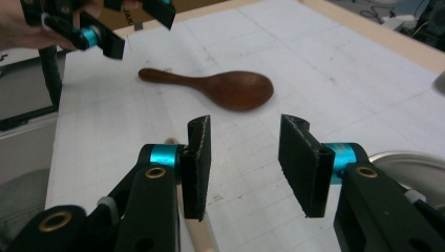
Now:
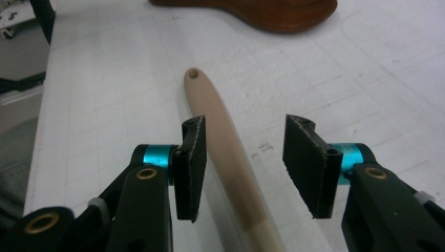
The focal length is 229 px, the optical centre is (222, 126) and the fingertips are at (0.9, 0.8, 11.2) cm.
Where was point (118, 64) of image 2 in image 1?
[114, 130]
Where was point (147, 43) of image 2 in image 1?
[137, 113]
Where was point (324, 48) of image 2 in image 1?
[264, 123]
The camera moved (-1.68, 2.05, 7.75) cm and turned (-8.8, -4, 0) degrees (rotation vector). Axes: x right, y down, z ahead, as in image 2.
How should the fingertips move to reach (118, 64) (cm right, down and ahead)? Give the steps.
In image 1: (114, 130)
Lens distortion: small
With the camera's turn undone = (114, 130) rotated by (8.8, 4, 0) degrees = (132, 95)
Disparity in y = 95 - 64 = 31 px
Pixels from centre = 95 - 126 = -31 px
Depth = (focal length · move down - pixels from centre · move ahead) / disparity = (229 · 2.05 - (-31) · 7.75) / 31 = (469.45 - (-240.25)) / 31 = 709.7 / 31 = 22.9 cm
Right of the camera = (x - centre x) · depth / focal length = (118 - 222) · 22.9 / 229 = -10.4 cm
Down from the camera = (y - centre y) · depth / focal length = (64 - 126) · 22.9 / 229 = -6.2 cm
Offset = (right, down, depth) - fingertips = (-10.4, -6.2, 22.9) - (0.9, 0.8, 11.2) = (-11.3, -7.0, 11.7) cm
Is that point where the fingertips would close? no
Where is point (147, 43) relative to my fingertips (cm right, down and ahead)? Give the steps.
In image 1: (137, 113)
Lens distortion: small
With the camera's turn undone = (137, 113) rotated by (8.8, 4, 0) degrees = (153, 78)
Disparity in y = 78 - 43 = 35 px
Pixels from centre = 78 - 126 = -48 px
Depth = (focal length · move down - pixels from centre · move ahead) / disparity = (229 · 2.05 - (-48) · 7.75) / 35 = (469.45 - (-372)) / 35 = 841.45 / 35 = 24.0 cm
Right of the camera = (x - centre x) · depth / focal length = (147 - 222) · 24.0 / 229 = -7.9 cm
Down from the camera = (y - centre y) · depth / focal length = (43 - 126) · 24.0 / 229 = -8.7 cm
Offset = (right, down, depth) - fingertips = (-7.9, -8.7, 24.0) - (0.9, 0.8, 11.2) = (-8.8, -9.5, 12.8) cm
Is that point where the fingertips would close? no
